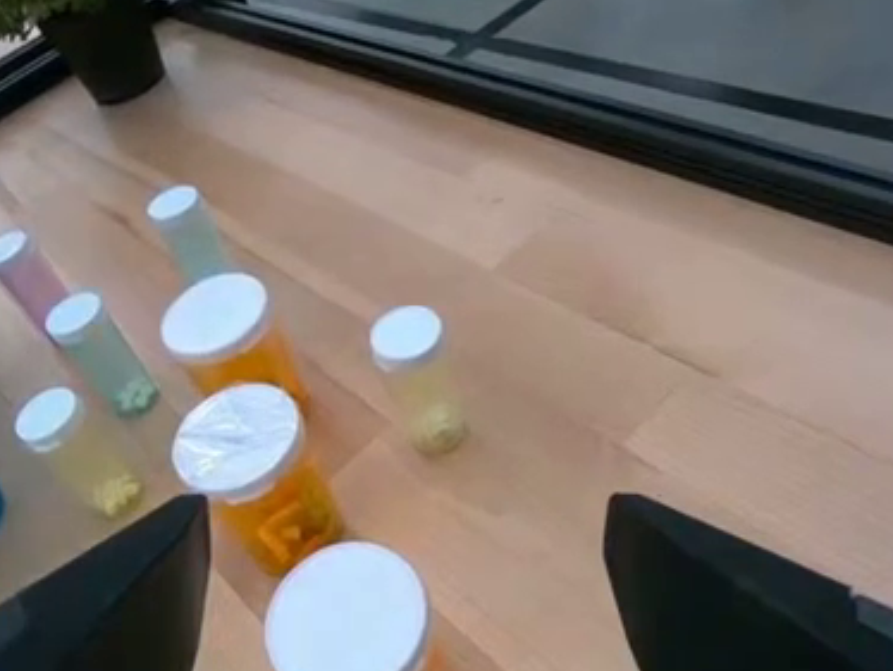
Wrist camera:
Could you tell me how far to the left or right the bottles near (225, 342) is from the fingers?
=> 60 millimeters left, approximately.
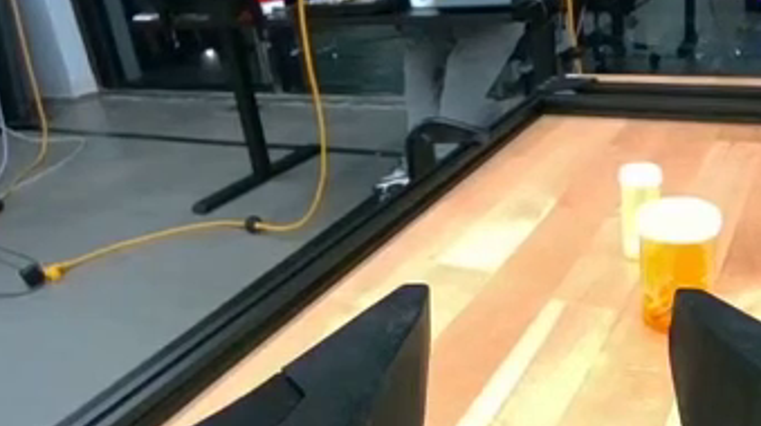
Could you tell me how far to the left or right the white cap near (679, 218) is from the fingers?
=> 91 millimeters right, approximately.
